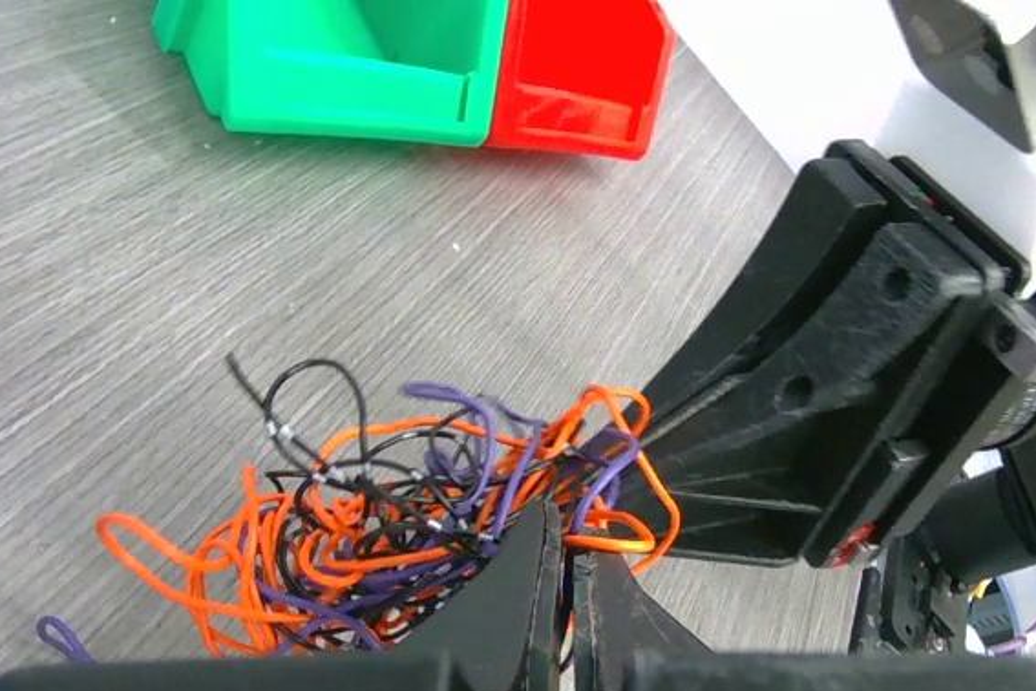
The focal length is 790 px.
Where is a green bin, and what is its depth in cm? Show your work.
Position in the image: (344, 68)
Endpoints: (192, 73), (497, 73)
Span in the image = 497 - 192 = 305 px
Physical span ~ 12.2 cm
Distance from the camera = focal length * physical span / span in the image = 790 * 12.2 / 305 = 31.6 cm
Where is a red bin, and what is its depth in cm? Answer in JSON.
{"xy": [587, 46], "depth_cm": 44.6}
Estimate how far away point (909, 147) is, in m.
0.19
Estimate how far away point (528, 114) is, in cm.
37.1
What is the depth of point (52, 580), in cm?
21.0
